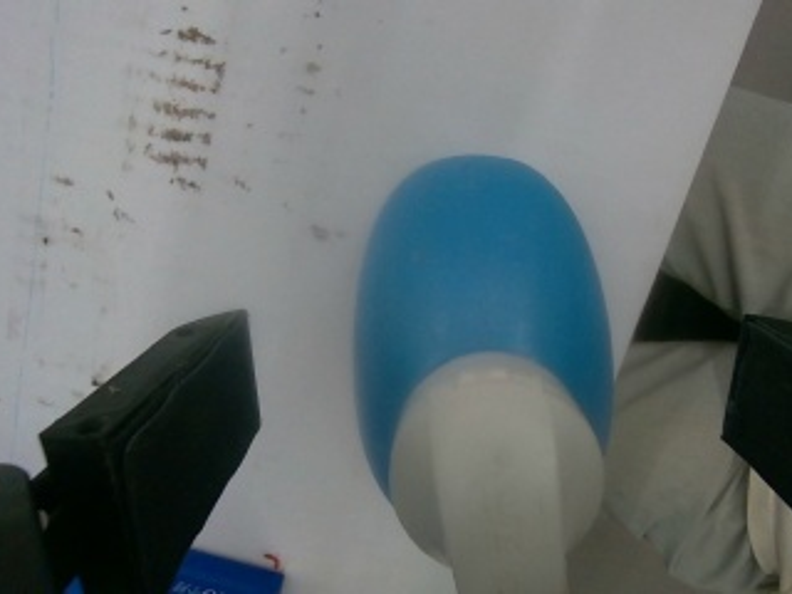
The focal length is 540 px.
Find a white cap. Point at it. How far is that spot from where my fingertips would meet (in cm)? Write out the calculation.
Where the fingertips would meet: at (481, 332), depth ≈ 11.4 cm
White cap: at (496, 451), depth ≈ 7.5 cm
Forward = object depth - fingertip depth = 7.5 - 11.4 = -3.9 cm
Right of the fingertips ≈ -0.1 cm
Down from the fingertips ≈ 1.4 cm
Straight-line distance = sqrt(forward^2 + right^2 + down^2) = sqrt((-3.9)^2 + (-0.1)^2 + 1.4^2) = 4.1 cm
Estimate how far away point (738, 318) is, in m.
0.441
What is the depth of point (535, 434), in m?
0.076
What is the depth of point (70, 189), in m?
0.257
